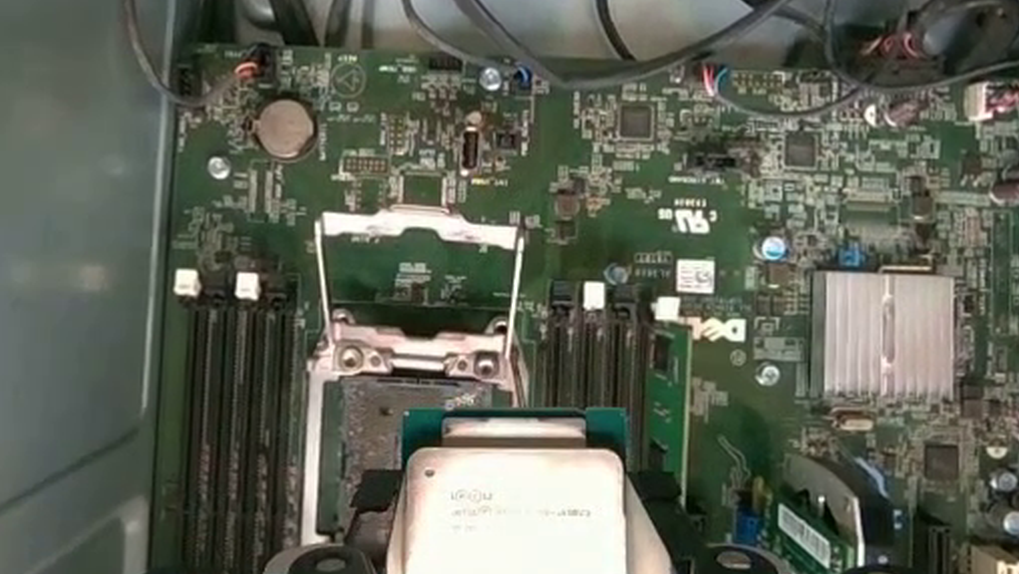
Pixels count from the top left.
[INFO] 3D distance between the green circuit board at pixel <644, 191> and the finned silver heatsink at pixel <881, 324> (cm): 9.0
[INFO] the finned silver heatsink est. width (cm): 4.7
